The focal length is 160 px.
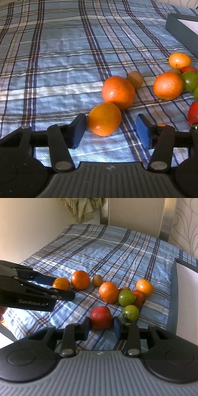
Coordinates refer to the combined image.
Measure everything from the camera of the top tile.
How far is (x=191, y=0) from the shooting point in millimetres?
582

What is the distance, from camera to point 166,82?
184 mm

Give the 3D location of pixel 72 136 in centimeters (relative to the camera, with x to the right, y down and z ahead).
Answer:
(-1.8, 2.6, 10.8)

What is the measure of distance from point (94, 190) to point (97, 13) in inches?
15.77

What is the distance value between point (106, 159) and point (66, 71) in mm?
141

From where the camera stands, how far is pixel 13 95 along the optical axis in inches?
7.70

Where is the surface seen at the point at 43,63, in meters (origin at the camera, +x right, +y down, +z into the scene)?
(-0.087, -0.053, 0.238)

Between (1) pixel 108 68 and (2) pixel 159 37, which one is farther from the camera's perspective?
(2) pixel 159 37

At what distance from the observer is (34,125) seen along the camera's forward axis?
0.553 ft

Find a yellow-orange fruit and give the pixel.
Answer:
[179, 60]

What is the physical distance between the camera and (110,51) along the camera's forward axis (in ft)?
0.875

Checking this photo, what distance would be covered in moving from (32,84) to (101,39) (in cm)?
15.7

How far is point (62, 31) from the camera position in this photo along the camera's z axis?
0.999 feet

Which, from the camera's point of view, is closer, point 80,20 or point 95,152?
point 95,152

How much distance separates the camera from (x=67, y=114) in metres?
0.185

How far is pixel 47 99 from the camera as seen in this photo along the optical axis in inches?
7.73

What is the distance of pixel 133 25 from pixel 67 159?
346 millimetres

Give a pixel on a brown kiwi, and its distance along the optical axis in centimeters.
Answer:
(135, 79), 20.2 centimeters

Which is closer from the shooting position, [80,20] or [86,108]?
[86,108]
